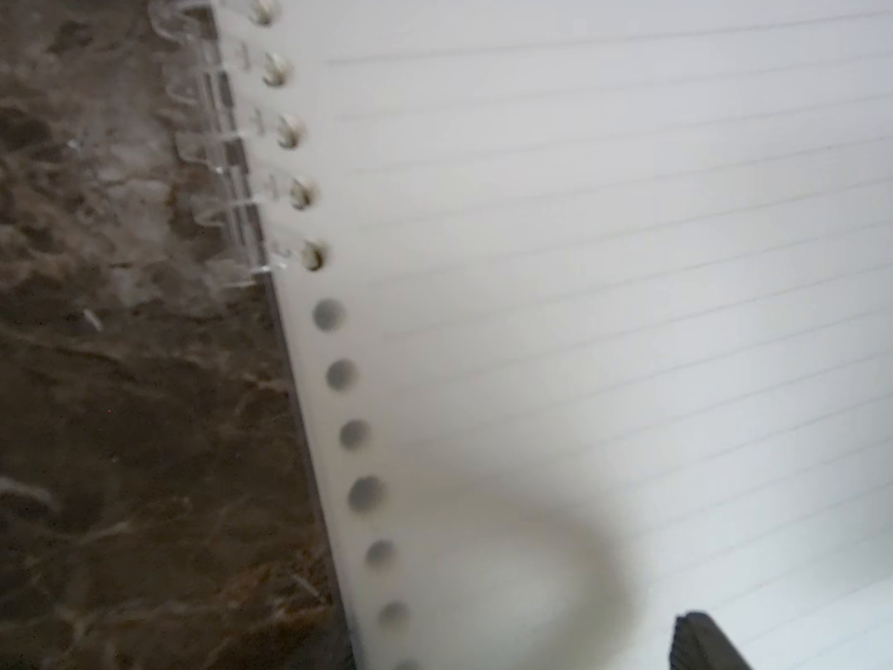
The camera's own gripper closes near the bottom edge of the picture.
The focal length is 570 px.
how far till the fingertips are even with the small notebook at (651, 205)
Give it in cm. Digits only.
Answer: 4.9
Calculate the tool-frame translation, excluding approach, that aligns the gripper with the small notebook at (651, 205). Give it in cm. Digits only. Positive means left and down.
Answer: [-2.7, -5.6]
